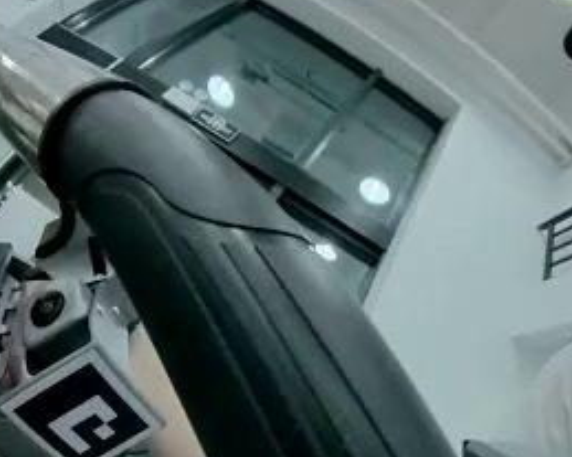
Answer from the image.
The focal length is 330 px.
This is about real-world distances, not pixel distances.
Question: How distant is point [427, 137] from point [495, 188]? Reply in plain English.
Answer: Point [427, 137] lies at a distance from point [495, 188] of about 3.6 feet.

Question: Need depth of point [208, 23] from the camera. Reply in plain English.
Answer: The distance from the camera to point [208, 23] is 11.4 feet.

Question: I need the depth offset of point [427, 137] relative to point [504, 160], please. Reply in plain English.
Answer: From the viewpoint, point [427, 137] is farther than point [504, 160] by approximately 1.7 feet.

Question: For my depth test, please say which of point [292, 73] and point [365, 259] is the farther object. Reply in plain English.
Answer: As for point [292, 73] and point [365, 259], the farther away is point [292, 73].

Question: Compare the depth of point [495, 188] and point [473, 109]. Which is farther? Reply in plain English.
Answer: In terms of distance to the camera, between point [495, 188] and point [473, 109] the larger belongs to point [473, 109].

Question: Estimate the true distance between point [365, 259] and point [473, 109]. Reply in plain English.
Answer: From point [365, 259] to point [473, 109] it is 7.5 feet.

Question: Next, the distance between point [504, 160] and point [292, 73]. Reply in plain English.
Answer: The Euclidean distance from point [504, 160] to point [292, 73] measures 8.0 feet.

